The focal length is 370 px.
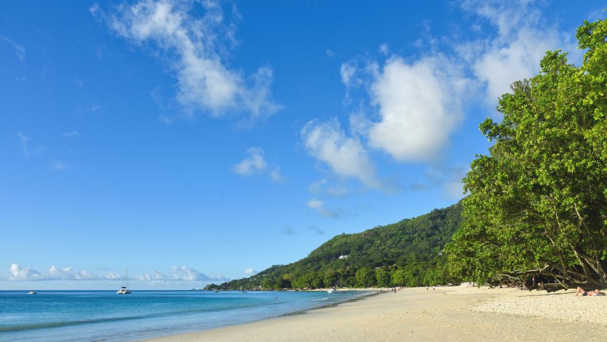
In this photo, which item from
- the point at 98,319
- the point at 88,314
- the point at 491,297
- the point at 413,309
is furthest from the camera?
the point at 88,314

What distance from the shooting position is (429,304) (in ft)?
139

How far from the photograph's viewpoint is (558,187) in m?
22.0

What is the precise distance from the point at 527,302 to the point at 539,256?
386 centimetres

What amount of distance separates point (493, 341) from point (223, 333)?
763 inches

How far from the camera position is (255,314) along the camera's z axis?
51.5m

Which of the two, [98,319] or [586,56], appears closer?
[586,56]

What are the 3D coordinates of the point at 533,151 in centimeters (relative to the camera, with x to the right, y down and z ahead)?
(1389, -116, 2209)

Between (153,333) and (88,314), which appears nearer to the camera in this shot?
(153,333)

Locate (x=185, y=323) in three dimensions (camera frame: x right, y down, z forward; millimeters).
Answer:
(-13622, 17567, 42335)

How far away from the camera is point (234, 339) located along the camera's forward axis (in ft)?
73.9

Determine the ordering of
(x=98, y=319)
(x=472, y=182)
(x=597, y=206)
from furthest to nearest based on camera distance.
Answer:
(x=98, y=319)
(x=472, y=182)
(x=597, y=206)

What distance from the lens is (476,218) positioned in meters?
36.6

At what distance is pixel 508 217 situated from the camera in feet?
89.6

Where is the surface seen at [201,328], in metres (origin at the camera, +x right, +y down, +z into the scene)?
(-9.53, 14.75, 34.33)

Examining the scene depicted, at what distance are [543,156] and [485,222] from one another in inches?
587

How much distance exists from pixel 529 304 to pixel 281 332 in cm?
1887

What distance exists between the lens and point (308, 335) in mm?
20992

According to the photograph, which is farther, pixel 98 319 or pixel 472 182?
pixel 98 319

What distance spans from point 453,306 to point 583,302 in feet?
39.2

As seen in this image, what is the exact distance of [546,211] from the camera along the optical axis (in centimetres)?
2447

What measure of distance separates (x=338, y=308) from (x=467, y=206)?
26899 millimetres

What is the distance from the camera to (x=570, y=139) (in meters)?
21.6
